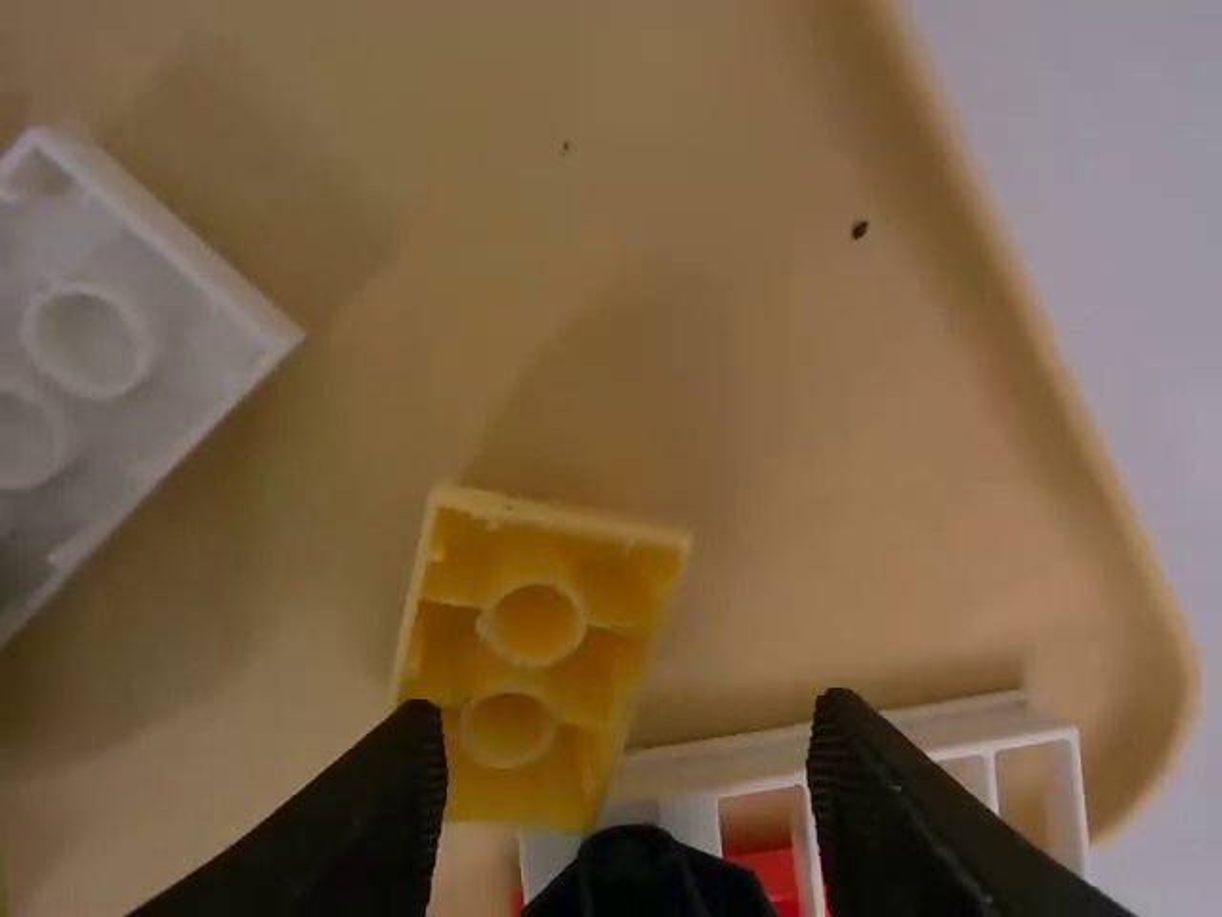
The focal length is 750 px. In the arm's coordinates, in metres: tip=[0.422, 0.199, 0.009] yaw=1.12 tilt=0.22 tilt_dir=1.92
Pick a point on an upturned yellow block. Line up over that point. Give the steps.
Upturned yellow block: at (548, 681)
Spot straight below the gripper: (625, 715)
Offset right in the image ≈ -0.010 m
Offset up in the image ≈ 0.004 m
Image right, in the arm's axes = (cos(yaw), sin(yaw)) = (cos(1.12), sin(1.12)) = (0.436, 0.900)
Image up, in the arm's axes = (-sin(yaw), cos(yaw)) = (-0.900, 0.436)
Move = offset right * image right + offset up * image up = -0.010 * (0.436, 0.900) + 0.004 * (-0.900, 0.436) = (-0.008, -0.007) m
New position = tip + move = (0.422, 0.199) + (-0.008, -0.007) = (0.414, 0.192) m
Length of the move = sqrt((-0.008)^2 + (-0.007)^2) = 0.011 m
Lined up before the move (within 0.02 m)? 0.011 < 0.02, so yes
